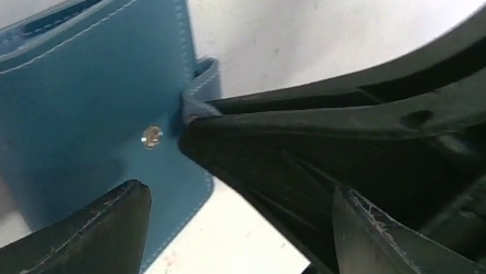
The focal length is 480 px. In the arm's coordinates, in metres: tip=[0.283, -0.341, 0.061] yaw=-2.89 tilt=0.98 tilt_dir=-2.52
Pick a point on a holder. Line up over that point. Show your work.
Holder: at (77, 88)
Going straight down, the gripper lands at: (152, 151)
Error right in the image ~ -0.024 m
Error up in the image ~ 0.035 m
Image right, in the arm's axes = (cos(yaw), sin(yaw)) = (cos(-2.89), sin(-2.89)) = (-0.969, -0.249)
Image up, in the arm's axes = (-sin(yaw), cos(yaw)) = (0.249, -0.969)
Move = error right * image right + error up * image up = -0.024 * (-0.969, -0.249) + 0.035 * (0.249, -0.969) = (0.032, -0.028) m
New position = tip + move = (0.283, -0.341) + (0.032, -0.028) = (0.315, -0.369) m
Distance to move = sqrt(0.032**2 + (-0.028)**2) = 0.043 m
Lined up already (within 0.02 m)? 0.043 >= 0.02, so no
